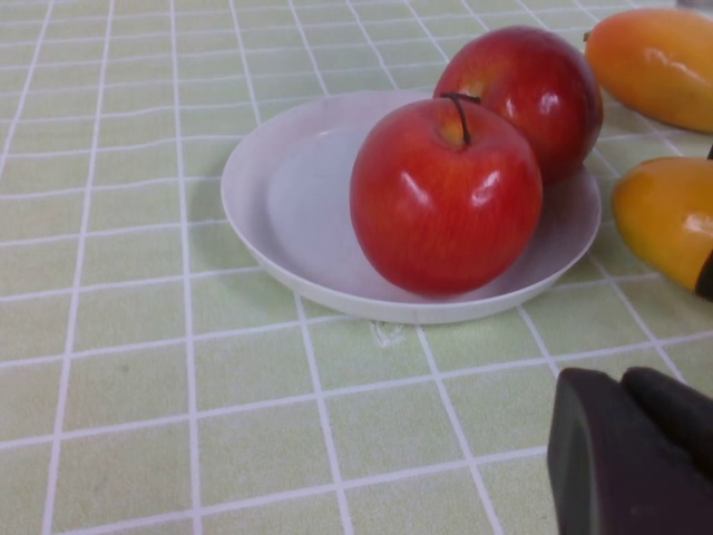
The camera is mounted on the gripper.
[request] I'm wondering whether the apple at (447, 183) is less wide than 5 in.
[reply] yes
[request] If you measured from the camera, would the mango at (650, 55) or the apple at (447, 183) be closer? Reply in plain English.
[reply] Depth-wise, of the mango at (650, 55) and the apple at (447, 183), the nearer is the apple.
